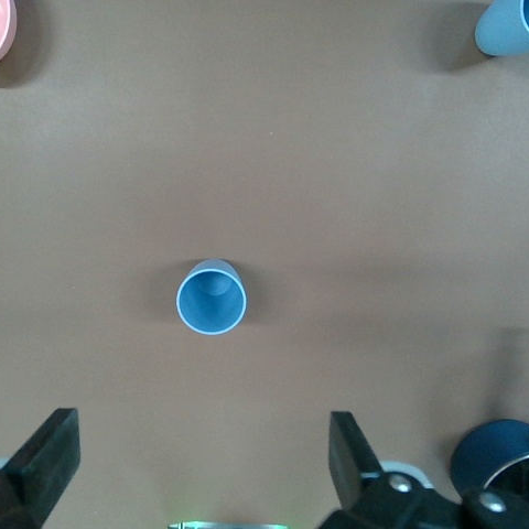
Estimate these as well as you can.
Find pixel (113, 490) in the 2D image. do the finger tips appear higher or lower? Higher.
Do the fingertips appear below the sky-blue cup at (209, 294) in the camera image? Yep.
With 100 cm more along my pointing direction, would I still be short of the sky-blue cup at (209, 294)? Nope.
